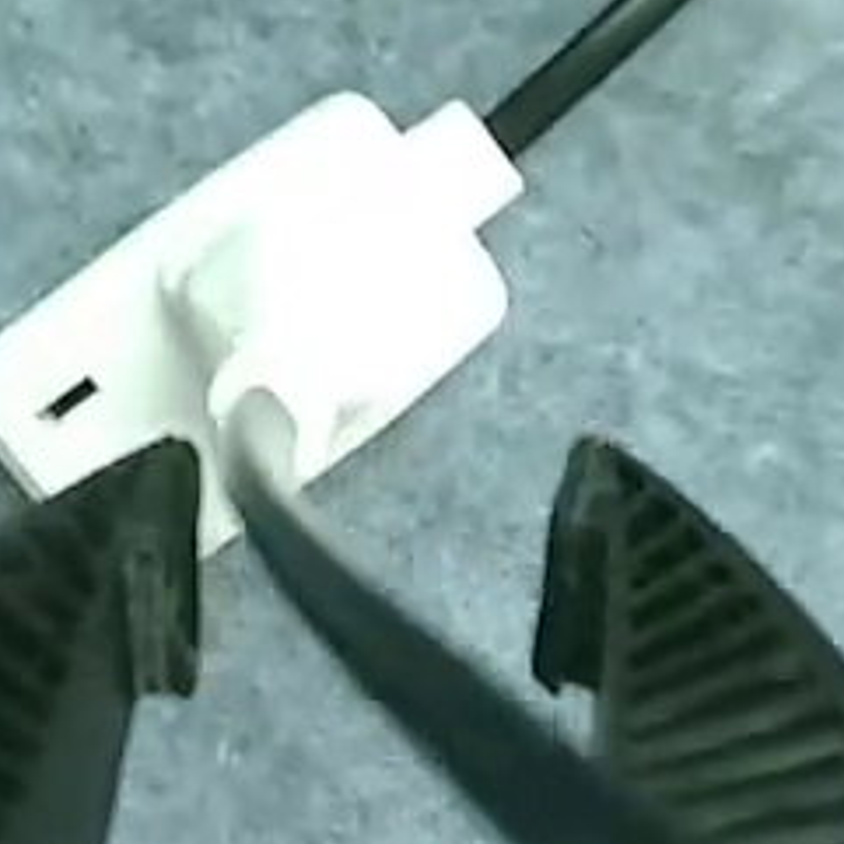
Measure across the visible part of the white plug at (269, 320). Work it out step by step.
Real span ≈ 5.8 cm
Opposite edges: (28, 496), (504, 150)
Span in pixels = √((504 − 28)² + (496 − 150)²) = 588 px
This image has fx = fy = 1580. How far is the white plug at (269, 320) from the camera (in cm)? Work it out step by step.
Depth = focal length × real span ÷ span in pixels = 1580 × 5.8 ÷ 588 = 15.6 cm
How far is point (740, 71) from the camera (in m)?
0.166
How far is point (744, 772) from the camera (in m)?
0.091
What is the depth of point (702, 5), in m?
0.165
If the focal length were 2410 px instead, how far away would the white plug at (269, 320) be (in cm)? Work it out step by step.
Depth = focal length × real span ÷ span in pixels = 2410 × 5.8 ÷ 588 = 23.8 cm
